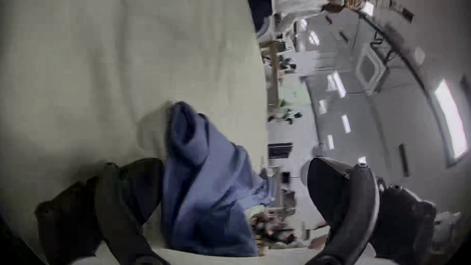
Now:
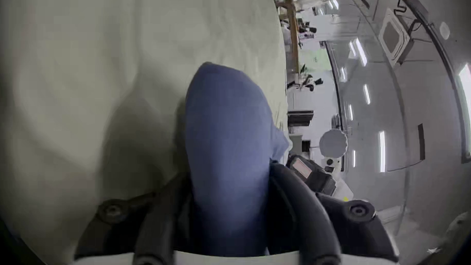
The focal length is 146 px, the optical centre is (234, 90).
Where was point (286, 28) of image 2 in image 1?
[267, 65]
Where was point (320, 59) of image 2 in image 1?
[299, 93]
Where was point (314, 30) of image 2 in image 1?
[294, 66]
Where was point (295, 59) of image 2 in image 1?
[275, 94]
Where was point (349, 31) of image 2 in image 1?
[328, 65]
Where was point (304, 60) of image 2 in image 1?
[284, 95]
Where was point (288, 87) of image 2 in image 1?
[269, 120]
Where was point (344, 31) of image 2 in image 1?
[323, 65]
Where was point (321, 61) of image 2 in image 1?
[300, 95]
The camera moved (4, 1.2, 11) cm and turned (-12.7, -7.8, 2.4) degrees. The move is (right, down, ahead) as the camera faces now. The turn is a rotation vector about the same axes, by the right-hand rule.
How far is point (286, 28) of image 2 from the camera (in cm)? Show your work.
Match in image 1: (267, 65)
Lens distortion: too large to triangulate
Estimated depth ≈ 430.5 cm
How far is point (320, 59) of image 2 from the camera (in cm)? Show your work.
Match in image 1: (299, 93)
Lens distortion: too large to triangulate
Estimated depth ≈ 508.0 cm
